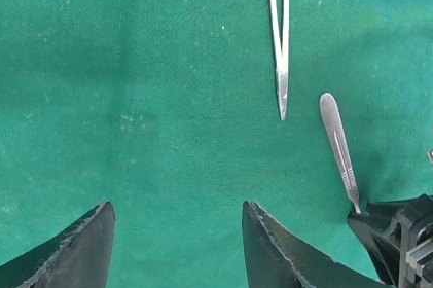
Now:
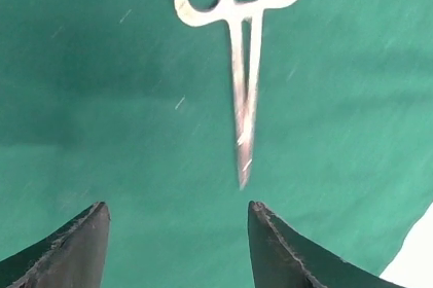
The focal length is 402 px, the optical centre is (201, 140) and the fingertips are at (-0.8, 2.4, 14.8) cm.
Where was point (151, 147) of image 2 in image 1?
[200, 72]
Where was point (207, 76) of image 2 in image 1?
[247, 0]
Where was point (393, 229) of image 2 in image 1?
[427, 180]
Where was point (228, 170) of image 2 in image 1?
[268, 103]
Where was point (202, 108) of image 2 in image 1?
[243, 33]
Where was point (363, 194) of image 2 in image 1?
[397, 136]
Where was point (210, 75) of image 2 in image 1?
out of view
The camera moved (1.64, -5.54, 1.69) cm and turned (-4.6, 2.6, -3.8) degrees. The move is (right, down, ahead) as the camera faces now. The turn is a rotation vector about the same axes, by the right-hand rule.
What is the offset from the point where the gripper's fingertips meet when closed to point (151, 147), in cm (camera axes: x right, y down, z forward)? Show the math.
Same point in image 1: (200, 72)
Lens distortion: small
With the camera's turn undone = (200, 72) rotated by (4.6, -2.6, 3.8) degrees = (187, 38)
Parallax in y = 38 - 147 = -109 px
Pixels from centre = 38 - 140 = -102 px
Depth = (focal length * move down - pixels from centre * move ahead) / parallax = (402 * (-5.54) - (-102) * 1.69) / (-109) = (-2227.08 - (-172.38)) / (-109) = -2054.7 / (-109) = 18.9 cm
Right of the camera = (x - centre x) * depth / focal length = (151 - 201) * 18.9 / 402 = -2.4 cm
Down from the camera = (y - centre y) * depth / focal length = (147 - 140) * 18.9 / 402 = 0.3 cm
From the fingertips = (right, down, depth) - fingertips = (-2.4, 0.3, 18.9) - (-0.8, 2.4, 14.8) = (-1.6, -2.1, 4.1) cm
Between the fingers? no
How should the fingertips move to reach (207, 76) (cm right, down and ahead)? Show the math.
Same point in image 1: (247, 0)
Lens distortion: small
With the camera's turn undone = (247, 0) rotated by (4.6, -2.6, 3.8) degrees = (240, -34)
Parallax in y = -34 - 76 = -110 px
Pixels from centre = -34 - 140 = -174 px
Depth = (focal length * move down - pixels from centre * move ahead) / parallax = (402 * (-5.54) - (-174) * 1.69) / (-110) = (-2227.08 - (-294.06)) / (-110) = -1933.02 / (-110) = 17.6 cm
Right of the camera = (x - centre x) * depth / focal length = (207 - 201) * 17.6 / 402 = 0.3 cm
Down from the camera = (y - centre y) * depth / focal length = (76 - 140) * 17.6 / 402 = -2.8 cm
From the fingertips = (right, down, depth) - fingertips = (0.3, -2.8, 17.6) - (-0.8, 2.4, 14.8) = (1.1, -5.2, 2.8) cm
Between the fingers? no
